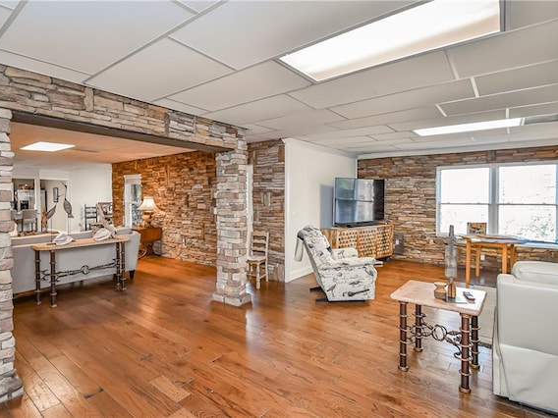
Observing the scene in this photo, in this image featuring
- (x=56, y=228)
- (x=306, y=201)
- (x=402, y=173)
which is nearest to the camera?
(x=306, y=201)

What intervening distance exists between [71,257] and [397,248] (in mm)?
6249

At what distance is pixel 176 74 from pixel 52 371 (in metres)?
2.58

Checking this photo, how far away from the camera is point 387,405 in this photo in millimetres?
2200

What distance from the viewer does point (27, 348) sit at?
2922 millimetres

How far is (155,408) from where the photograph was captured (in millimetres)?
2120

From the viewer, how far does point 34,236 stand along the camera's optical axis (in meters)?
4.43

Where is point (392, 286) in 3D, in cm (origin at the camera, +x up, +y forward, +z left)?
(-122, 514, -179)

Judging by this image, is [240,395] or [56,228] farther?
[56,228]

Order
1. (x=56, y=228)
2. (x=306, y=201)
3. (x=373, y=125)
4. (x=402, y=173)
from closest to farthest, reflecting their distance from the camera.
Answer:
1. (x=373, y=125)
2. (x=306, y=201)
3. (x=402, y=173)
4. (x=56, y=228)

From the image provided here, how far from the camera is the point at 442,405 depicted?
221 cm

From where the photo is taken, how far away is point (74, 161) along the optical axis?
7665 millimetres

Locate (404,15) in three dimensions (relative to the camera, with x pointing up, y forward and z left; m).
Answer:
(1.07, 1.80, -0.69)

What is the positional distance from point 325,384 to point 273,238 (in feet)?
10.4

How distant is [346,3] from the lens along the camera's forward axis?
5.21ft

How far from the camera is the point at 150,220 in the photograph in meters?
7.64

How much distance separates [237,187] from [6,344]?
108 inches

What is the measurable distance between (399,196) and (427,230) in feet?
3.02

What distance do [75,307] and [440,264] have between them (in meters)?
6.46

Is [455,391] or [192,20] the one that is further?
[455,391]

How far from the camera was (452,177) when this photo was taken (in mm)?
6640

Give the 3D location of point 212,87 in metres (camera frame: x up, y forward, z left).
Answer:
(1.04, 2.73, 0.57)
